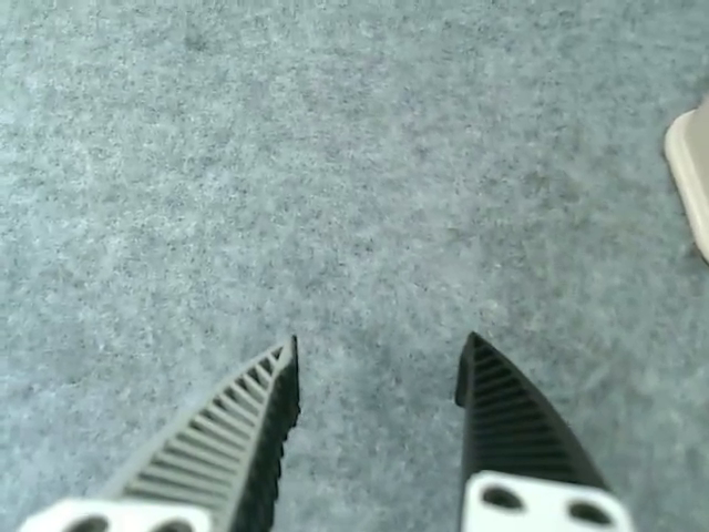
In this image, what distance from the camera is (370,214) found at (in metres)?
0.19

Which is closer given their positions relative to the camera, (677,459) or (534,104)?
(677,459)

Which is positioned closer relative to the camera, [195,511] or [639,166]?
[195,511]

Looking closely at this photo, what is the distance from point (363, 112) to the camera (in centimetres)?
20.3

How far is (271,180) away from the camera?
0.644ft

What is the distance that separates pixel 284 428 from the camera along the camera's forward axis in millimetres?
111

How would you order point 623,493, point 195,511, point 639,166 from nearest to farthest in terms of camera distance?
point 195,511 → point 623,493 → point 639,166

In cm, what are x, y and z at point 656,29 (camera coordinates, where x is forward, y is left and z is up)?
(20.4, -12.4, 9.7)

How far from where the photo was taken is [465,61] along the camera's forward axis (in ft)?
0.68

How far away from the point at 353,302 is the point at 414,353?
1.09 inches

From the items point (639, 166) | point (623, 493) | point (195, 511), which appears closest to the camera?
point (195, 511)

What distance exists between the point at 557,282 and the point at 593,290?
0.01 m

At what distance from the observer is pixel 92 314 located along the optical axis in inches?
7.22

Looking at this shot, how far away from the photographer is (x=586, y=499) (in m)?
0.07

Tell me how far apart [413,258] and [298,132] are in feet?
0.23

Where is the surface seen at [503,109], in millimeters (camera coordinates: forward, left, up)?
(198, -59, 63)

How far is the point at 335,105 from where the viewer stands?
0.673 ft

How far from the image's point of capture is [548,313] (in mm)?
172

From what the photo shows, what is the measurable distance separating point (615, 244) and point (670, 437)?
0.214ft

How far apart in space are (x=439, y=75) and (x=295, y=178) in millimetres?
73

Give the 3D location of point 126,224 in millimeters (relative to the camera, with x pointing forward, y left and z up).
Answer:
(194, 88, 17)

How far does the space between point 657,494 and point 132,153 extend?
223 millimetres
